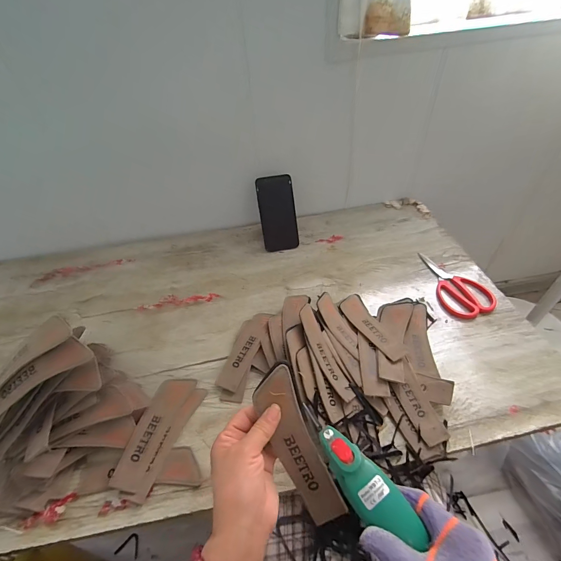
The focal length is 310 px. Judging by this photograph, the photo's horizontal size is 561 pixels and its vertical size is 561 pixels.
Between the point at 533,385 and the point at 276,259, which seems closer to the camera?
the point at 533,385

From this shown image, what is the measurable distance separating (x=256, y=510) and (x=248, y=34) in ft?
2.36

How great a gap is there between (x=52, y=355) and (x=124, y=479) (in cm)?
19.1

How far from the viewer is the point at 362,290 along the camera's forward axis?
0.65 meters

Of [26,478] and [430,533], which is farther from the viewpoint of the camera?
[26,478]

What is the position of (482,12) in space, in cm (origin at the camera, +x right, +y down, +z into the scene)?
(46.0, -61.0, 71.7)

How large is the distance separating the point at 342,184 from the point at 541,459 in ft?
2.71

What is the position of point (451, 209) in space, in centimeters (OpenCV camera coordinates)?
(60.6, -25.3, 111.7)

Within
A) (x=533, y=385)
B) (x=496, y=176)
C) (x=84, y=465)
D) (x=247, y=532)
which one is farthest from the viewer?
(x=496, y=176)

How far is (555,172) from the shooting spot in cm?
92.7

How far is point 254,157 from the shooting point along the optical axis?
0.74m

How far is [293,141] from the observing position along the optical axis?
723 mm

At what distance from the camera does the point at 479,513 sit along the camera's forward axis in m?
0.82

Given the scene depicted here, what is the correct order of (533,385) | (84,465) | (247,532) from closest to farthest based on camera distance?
(247,532)
(84,465)
(533,385)

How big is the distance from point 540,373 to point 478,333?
103mm

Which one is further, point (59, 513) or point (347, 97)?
point (347, 97)

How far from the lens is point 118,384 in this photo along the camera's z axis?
0.45 m

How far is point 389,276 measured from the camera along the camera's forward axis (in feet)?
2.25

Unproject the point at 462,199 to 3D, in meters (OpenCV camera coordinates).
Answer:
(0.628, -0.279, 1.086)

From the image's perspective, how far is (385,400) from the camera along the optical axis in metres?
0.47

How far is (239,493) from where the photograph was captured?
0.881ft

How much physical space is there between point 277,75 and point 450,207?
2.596 feet

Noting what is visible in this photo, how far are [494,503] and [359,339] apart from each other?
70.9cm
